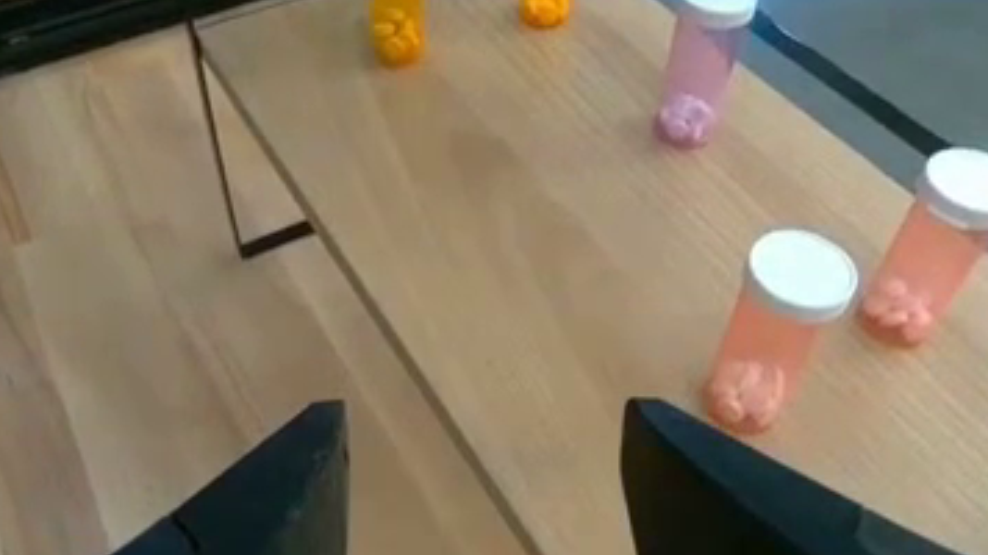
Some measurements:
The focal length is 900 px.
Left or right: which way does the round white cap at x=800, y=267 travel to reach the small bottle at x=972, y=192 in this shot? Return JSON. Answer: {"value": "right"}
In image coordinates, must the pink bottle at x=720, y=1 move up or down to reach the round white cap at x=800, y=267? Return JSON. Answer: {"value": "down"}
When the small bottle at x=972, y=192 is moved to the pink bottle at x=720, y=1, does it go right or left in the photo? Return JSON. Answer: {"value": "left"}
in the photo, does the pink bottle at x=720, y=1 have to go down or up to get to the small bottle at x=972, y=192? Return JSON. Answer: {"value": "down"}
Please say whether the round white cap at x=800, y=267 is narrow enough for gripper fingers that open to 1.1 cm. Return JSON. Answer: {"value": false}
